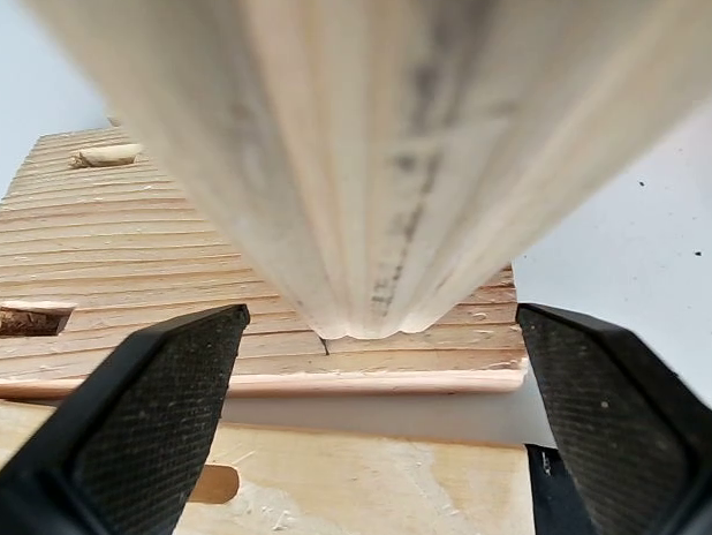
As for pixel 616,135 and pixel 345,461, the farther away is pixel 345,461.
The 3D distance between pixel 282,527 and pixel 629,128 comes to 127 mm.
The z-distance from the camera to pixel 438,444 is 101 mm.
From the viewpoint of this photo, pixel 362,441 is 104 mm away.
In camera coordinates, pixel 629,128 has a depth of 62 mm.
